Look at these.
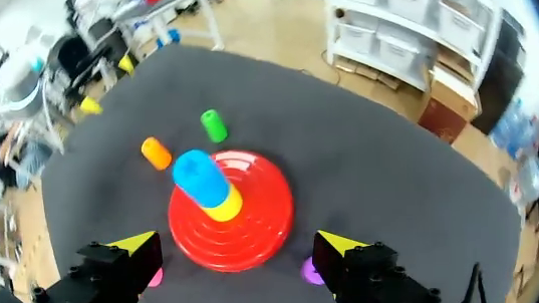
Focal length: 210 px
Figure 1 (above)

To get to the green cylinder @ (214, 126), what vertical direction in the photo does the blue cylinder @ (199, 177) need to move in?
up

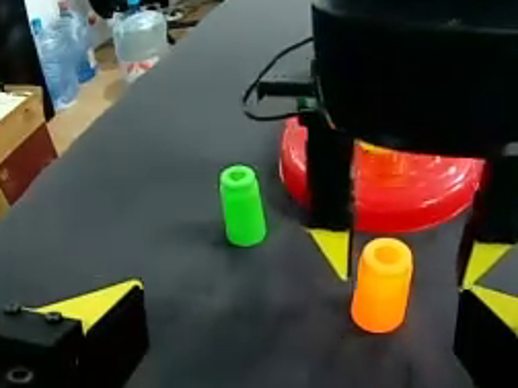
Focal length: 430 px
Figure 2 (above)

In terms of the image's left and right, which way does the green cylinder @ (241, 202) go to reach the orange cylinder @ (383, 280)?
right

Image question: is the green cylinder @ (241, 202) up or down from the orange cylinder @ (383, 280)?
up

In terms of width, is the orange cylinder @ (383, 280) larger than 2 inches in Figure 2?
no

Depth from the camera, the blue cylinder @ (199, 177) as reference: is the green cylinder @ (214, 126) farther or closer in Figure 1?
farther

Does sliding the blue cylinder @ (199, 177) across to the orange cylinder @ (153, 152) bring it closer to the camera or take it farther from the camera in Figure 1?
farther

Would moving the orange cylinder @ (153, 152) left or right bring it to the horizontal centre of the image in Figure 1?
right

